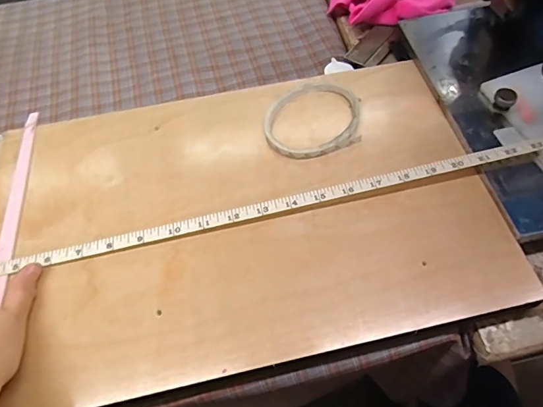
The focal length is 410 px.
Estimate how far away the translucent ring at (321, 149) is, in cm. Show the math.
Edges: (263, 121), (360, 121)
Real size ≈ 9.8 cm
Size in pixels = 360 - 263 = 97 px
Depth = focal length · real size / size in pixels = 410 · 9.8 / 97 = 41.4 cm
